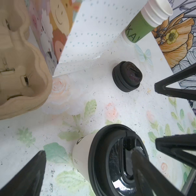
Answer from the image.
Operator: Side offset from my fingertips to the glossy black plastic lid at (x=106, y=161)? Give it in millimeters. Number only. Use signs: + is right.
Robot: 19
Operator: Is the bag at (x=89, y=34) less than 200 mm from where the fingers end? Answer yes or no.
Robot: Yes
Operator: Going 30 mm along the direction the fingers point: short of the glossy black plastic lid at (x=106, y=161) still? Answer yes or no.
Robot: No
